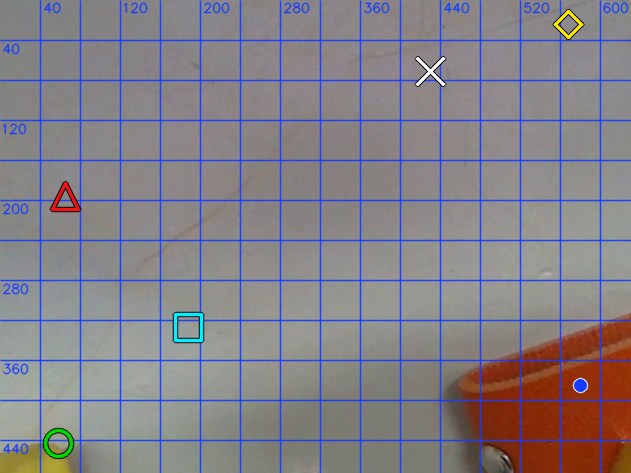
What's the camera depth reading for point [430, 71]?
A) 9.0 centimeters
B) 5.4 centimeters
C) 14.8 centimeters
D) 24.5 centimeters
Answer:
A
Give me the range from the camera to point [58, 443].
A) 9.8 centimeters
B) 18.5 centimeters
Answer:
A
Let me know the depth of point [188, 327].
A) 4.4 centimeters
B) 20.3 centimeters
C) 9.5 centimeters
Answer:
C
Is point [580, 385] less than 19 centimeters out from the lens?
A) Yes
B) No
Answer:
A
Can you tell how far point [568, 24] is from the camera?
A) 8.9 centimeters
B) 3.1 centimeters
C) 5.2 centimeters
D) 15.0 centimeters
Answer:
A
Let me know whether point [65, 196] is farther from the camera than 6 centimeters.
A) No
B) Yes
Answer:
B
